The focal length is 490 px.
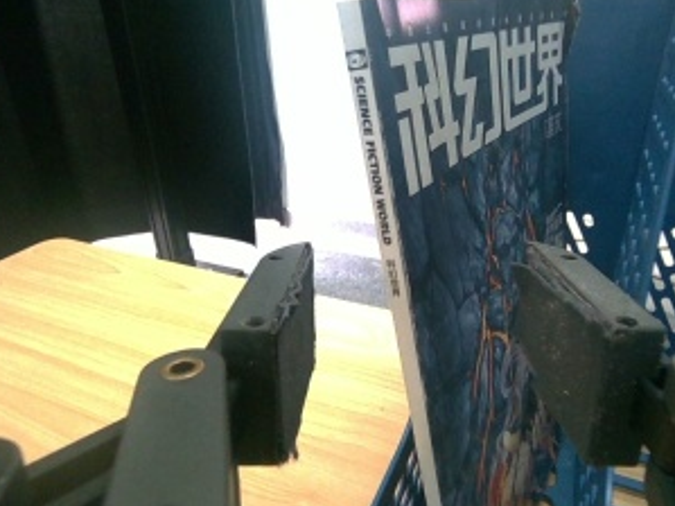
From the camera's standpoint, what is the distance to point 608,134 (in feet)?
0.869

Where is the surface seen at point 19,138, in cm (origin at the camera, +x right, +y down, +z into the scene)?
(-78.5, -28.2, 127.3)

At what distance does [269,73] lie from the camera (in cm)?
175.1

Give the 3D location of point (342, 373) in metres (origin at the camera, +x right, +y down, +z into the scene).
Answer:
(0.004, 0.094, 0.383)

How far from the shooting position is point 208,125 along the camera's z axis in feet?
4.720

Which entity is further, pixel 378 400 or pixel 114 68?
pixel 114 68

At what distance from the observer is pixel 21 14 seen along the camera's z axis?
1.233 meters

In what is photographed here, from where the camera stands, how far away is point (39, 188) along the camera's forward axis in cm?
135.2

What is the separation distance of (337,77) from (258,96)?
288 mm

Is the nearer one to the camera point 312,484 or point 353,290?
point 312,484

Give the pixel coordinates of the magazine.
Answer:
(475, 263)

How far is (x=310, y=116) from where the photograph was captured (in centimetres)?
181.6

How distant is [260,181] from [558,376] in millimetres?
1923

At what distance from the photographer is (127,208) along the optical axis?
1567 mm

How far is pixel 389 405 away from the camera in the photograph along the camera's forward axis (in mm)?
350

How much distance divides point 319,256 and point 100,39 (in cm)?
94.7

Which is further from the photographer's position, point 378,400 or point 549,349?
point 378,400

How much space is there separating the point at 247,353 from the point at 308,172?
6.194ft
